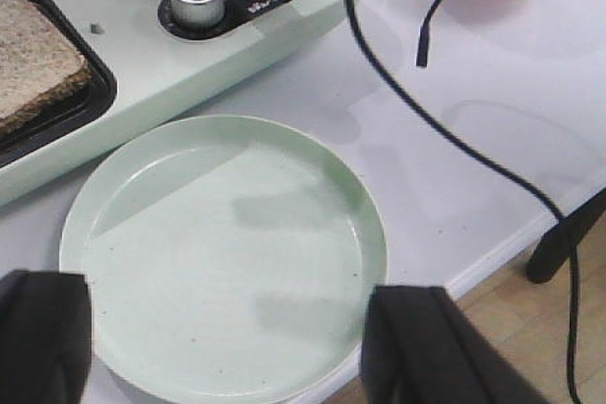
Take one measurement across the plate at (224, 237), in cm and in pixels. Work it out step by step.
Actual size ≈ 17.9 cm
Edges: (171, 123), (284, 399)
Size in pixels = √((284 - 171)² + (399 - 123)²) = 298 px
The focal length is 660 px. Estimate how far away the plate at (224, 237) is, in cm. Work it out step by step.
Depth = focal length · actual size / size in pixels = 660 · 17.9 / 298 = 39.6 cm
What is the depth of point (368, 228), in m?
0.39
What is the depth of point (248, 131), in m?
0.42
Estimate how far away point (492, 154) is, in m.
0.44
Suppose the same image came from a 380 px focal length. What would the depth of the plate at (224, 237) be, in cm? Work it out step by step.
Depth = focal length · actual size / size in pixels = 380 · 17.9 / 298 = 22.8 cm
